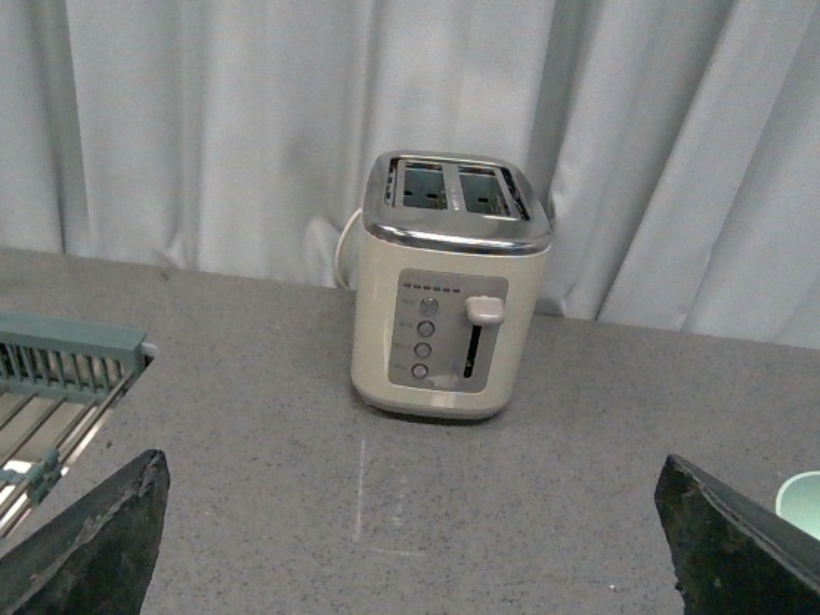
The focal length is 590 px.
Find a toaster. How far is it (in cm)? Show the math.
Position in the image: (457, 240)
Endpoints: (358, 279), (537, 292)
Apparent size = sqrt((537 - 358)^2 + (292 - 279)^2) = 179 px
Actual size: about 14.1 cm
Depth = focal length * actual size / apparent size = 590 * 14.1 / 179 = 46.5 cm
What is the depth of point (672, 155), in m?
0.594
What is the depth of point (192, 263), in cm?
78.5
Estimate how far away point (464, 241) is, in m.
0.434
